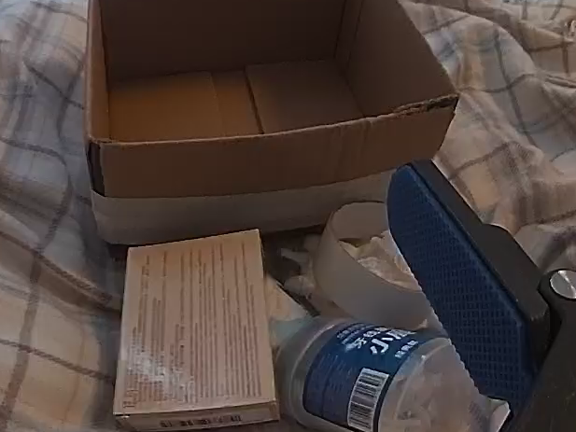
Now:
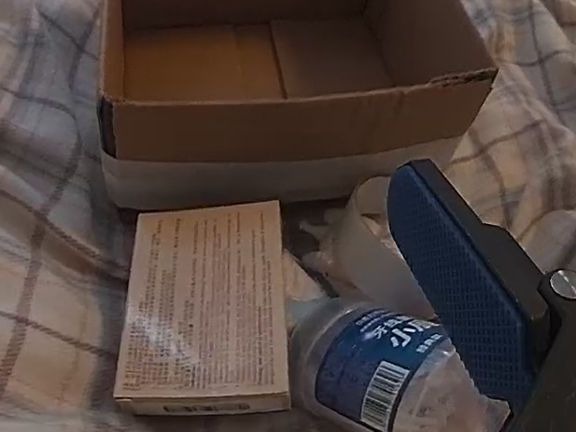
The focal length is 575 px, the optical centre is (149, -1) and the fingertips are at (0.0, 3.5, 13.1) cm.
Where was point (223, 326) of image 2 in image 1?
[212, 346]
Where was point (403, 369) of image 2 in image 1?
[383, 374]
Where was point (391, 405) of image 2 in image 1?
[374, 408]
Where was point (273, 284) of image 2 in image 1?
[256, 306]
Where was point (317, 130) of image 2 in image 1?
[293, 161]
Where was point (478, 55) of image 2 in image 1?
[441, 84]
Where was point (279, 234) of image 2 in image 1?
[260, 261]
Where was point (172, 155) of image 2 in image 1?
[157, 191]
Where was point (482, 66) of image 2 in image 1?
[443, 93]
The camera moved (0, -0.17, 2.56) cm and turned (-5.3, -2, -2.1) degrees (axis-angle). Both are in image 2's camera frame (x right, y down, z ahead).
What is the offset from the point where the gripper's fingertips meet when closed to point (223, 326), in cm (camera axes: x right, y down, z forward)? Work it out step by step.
Match in image 1: (212, 346)
Lens distortion: too large to triangulate
Depth by eye ≈ 22.2 cm
Right of the camera ≈ 3.3 cm
Down from the camera ≈ 14.4 cm
Offset = (right, down, depth) − fingertips = (3.3, 14.4, 22.2) − (0.0, 3.5, 13.1) = (3.3, 10.9, 9.1) cm
Between the fingers? no
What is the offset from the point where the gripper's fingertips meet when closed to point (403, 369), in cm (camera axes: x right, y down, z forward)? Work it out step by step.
Match in image 1: (383, 374)
Lens distortion: significant, but it mostly cancels in the depth
Corrected for the turn = (383, 374) rotated by (5.3, 2, 2.1) degrees = (381, 315)
Disparity in y = 315 − 369 = -54 px
Pixels from centre = 315 − (-1) = 316 px
Depth = (focal length × move down − pixels from centre × move ahead) ÷ disparity = (575 × (-0.17) − 316 × 2.56) ÷ (-54) = (-97.75 − 808.96) ÷ (-54) = -906.71 ÷ (-54) = 16.8 cm
Right of the camera ≈ 9.6 cm
Down from the camera ≈ 14.0 cm
Offset = (right, down, depth) − fingertips = (9.6, 14.0, 16.8) − (0.0, 3.5, 13.1) = (9.6, 10.5, 3.7) cm
Between the fingers? no
